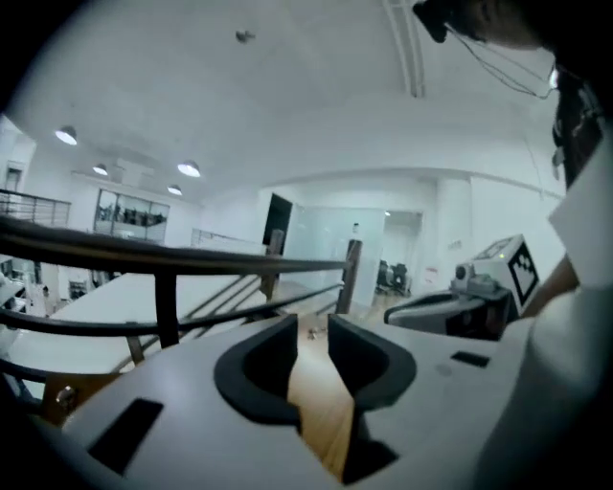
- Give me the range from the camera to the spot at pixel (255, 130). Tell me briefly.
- About 7.9ft from the camera.
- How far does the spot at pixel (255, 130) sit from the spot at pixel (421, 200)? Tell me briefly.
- Looks like 12.6ft.
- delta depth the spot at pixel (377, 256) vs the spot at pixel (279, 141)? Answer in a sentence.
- That's about 2.5ft.
